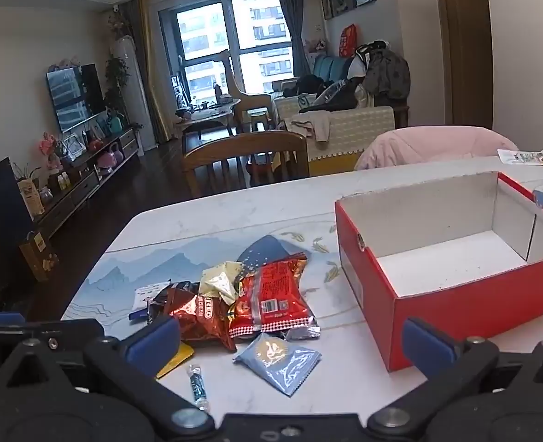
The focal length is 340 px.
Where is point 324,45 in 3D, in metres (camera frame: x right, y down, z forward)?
(0.693, -2.449, 4.306)

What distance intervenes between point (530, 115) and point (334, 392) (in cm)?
126.3

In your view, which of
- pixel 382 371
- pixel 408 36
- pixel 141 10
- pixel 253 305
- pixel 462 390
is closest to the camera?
pixel 462 390

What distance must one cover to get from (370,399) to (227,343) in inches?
6.90

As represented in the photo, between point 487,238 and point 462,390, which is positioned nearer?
point 462,390

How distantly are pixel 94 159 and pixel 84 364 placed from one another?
3973mm

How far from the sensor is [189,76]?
471.9 centimetres

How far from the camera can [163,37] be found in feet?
14.382

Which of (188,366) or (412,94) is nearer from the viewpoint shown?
(188,366)

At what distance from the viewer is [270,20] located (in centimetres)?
442.0

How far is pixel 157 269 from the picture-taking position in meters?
0.586

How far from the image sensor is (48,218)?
2.313 m

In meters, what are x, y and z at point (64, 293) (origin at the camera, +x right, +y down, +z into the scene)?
(-1.342, 0.441, 1.887)

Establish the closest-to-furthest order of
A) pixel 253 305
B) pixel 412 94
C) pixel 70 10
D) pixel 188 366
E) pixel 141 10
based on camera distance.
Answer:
pixel 188 366
pixel 253 305
pixel 412 94
pixel 70 10
pixel 141 10

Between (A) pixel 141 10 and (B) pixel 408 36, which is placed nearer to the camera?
(B) pixel 408 36

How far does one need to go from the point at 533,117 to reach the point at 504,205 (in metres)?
0.843

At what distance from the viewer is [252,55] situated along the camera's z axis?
15.241 ft

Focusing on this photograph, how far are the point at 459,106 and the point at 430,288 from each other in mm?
2334

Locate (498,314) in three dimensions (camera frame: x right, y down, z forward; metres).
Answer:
(0.246, 0.099, 0.304)

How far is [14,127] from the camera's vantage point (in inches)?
93.33

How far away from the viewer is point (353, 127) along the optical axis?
2117 millimetres

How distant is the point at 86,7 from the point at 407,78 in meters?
4.100

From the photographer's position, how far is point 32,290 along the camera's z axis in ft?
6.492
